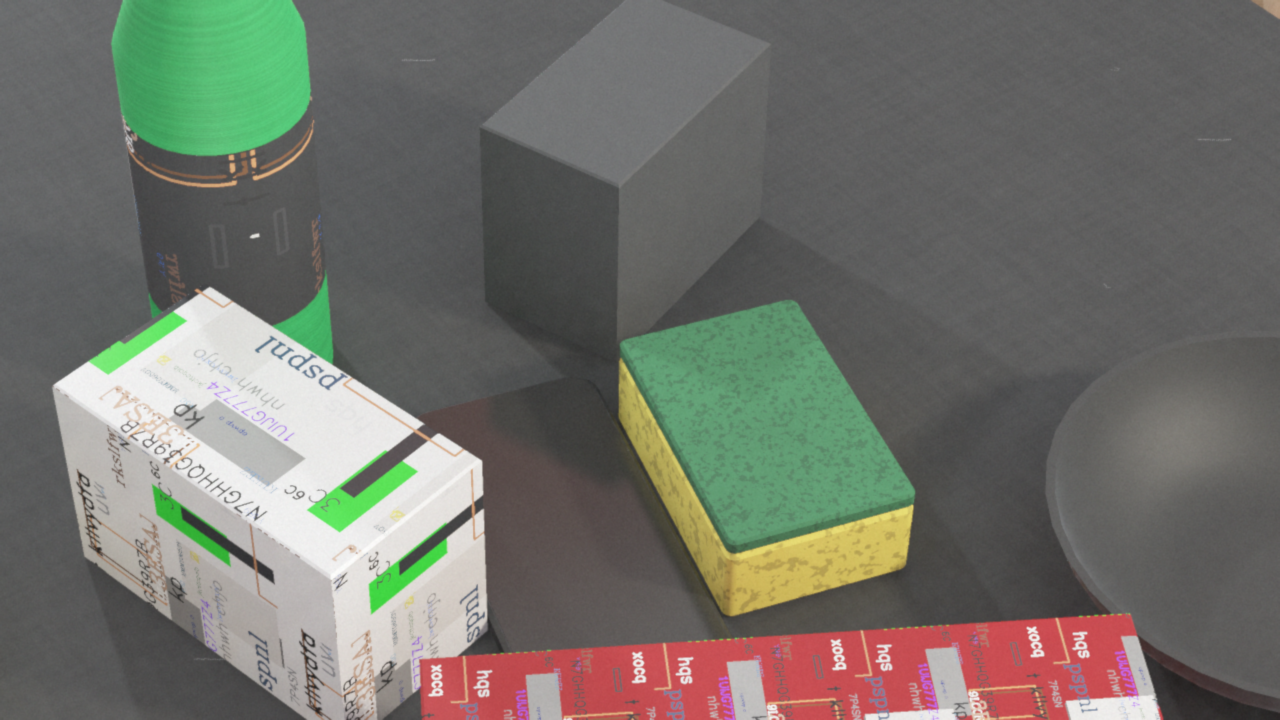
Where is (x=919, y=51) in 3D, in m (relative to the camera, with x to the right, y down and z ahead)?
(0.112, -0.124, 1.044)

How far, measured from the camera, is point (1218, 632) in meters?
0.817

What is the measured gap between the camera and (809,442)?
83.0 cm

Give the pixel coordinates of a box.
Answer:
(623, 173)

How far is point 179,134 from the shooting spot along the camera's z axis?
31.51 inches

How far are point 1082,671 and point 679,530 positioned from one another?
16.8 centimetres

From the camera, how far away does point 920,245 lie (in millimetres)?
956

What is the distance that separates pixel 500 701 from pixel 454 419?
18.0 cm

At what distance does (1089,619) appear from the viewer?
2.420 feet

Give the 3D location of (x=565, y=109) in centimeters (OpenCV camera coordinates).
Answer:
(-2.5, -8.5, 88.1)

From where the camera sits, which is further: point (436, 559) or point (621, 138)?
point (621, 138)

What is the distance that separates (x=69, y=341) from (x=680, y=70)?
23.4cm

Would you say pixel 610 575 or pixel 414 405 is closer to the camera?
pixel 610 575

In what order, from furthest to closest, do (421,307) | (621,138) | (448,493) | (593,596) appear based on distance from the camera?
(421,307)
(621,138)
(593,596)
(448,493)

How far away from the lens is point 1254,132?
39.73 inches

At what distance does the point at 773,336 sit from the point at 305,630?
199 mm

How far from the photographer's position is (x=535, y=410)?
2.880 ft

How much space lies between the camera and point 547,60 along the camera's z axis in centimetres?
103.5
